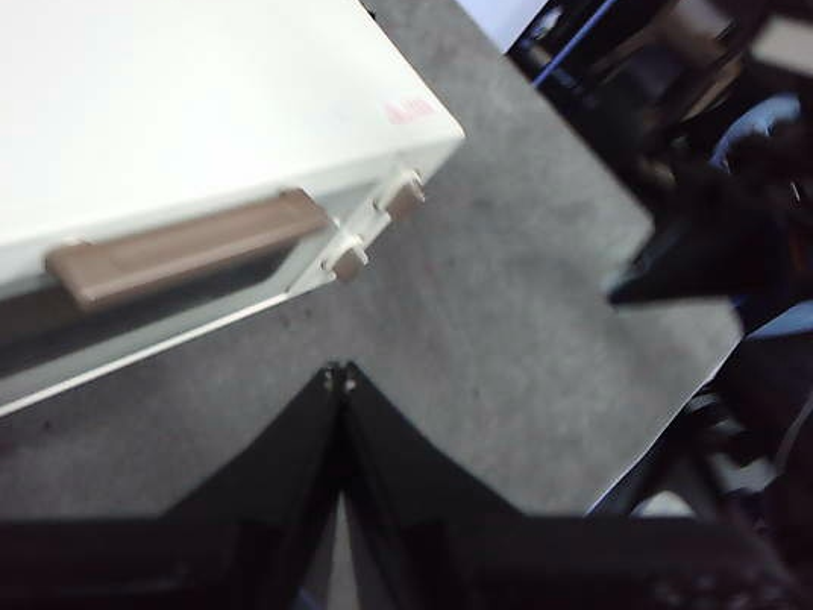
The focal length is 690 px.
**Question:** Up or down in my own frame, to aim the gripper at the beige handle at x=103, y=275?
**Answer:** Down.

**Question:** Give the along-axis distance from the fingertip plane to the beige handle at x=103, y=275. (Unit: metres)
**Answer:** 0.135 m.

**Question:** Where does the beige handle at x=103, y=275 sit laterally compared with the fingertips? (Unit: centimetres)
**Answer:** Left: 9.0 cm.

